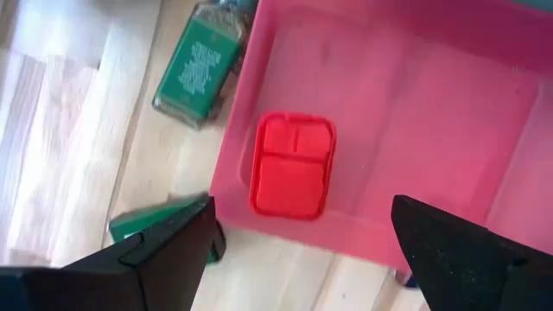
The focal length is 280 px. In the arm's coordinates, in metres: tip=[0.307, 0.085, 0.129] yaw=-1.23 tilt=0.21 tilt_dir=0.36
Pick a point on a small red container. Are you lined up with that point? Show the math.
Small red container: at (292, 164)
Where the gripper would land: (296, 176)
Offset right in the image ~ -0.003 m
Offset up in the image ~ 0.007 m
Image right, in the arm's axes = (cos(yaw), sin(yaw)) = (cos(-1.23), sin(-1.23)) = (0.334, -0.942)
Image up, in the arm's axes = (-sin(yaw), cos(yaw)) = (0.942, 0.334)
Move = offset right * image right + offset up * image up = -0.003 * (0.334, -0.942) + 0.007 * (0.942, 0.334) = (0.006, 0.005) m
Goal = tip + move = (0.307, 0.085) + (0.006, 0.005) = (0.313, 0.090) m
Distance to move = sqrt(0.006**2 + 0.005**2) = 0.008 m
Lined up (within 0.02 m)? 0.008 < 0.02, so yes
